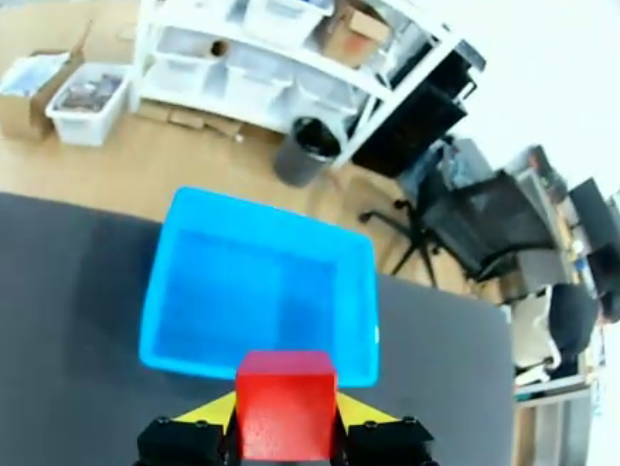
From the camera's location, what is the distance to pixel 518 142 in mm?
1813

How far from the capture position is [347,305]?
34.5cm

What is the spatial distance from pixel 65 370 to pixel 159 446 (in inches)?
9.34

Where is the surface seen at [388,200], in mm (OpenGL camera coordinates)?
(488, 211, -1818)

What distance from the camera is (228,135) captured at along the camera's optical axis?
4.481ft

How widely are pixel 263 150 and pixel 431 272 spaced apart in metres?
1.110

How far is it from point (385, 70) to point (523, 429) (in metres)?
2.714

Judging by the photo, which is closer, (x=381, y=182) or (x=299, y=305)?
(x=299, y=305)

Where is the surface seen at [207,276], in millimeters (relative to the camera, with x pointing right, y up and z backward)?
(-111, -46, -308)

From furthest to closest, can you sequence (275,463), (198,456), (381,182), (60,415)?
(381,182), (275,463), (60,415), (198,456)

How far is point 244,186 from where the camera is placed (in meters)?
1.327

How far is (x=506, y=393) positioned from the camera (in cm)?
49.4

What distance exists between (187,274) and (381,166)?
164.7 cm

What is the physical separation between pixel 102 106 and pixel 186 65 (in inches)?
15.83

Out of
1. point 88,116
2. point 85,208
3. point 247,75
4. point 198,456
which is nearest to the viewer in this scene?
point 198,456

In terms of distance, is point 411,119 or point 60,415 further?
point 411,119

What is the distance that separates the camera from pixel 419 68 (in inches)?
42.35

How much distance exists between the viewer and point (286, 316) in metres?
0.333

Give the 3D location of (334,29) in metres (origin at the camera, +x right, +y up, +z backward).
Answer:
(0.114, 0.823, -0.991)

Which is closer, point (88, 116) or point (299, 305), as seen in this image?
point (299, 305)

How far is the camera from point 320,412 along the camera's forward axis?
8.7 cm

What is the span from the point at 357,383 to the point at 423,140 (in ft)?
5.190

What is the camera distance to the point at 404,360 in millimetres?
393
